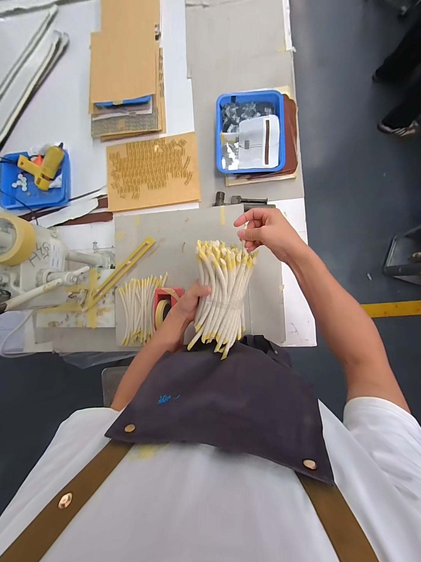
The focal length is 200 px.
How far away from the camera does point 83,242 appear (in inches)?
30.48

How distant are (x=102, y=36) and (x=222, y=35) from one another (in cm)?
42.6

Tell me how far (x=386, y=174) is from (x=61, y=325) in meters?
1.891

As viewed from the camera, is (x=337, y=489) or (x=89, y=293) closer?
(x=337, y=489)

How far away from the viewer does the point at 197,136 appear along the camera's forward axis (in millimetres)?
736

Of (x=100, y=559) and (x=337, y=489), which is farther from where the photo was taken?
(x=337, y=489)

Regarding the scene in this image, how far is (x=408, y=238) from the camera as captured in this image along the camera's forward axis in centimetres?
119.5

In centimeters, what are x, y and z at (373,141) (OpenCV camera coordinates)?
(105.3, -90.1, 130.9)

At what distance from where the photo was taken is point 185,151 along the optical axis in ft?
2.430

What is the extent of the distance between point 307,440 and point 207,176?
75.7cm

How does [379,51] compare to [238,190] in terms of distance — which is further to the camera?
[379,51]

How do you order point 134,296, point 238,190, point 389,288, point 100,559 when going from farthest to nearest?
point 389,288
point 238,190
point 134,296
point 100,559

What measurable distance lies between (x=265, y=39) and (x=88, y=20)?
0.715m

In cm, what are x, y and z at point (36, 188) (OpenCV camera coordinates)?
(-66.4, -35.2, 77.2)

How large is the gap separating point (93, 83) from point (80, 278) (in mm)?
704

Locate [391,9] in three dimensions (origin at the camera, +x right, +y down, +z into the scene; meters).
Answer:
(1.118, -1.672, 1.246)

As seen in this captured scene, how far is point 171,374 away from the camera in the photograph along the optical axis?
0.346 metres

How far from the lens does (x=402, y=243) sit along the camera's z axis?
1.218 m

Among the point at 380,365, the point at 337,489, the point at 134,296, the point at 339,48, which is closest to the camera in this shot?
the point at 337,489

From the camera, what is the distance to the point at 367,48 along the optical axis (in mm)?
1310

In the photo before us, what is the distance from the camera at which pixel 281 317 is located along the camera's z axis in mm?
642

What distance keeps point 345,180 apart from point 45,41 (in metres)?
1.669

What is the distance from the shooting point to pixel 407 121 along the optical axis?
46.57 inches
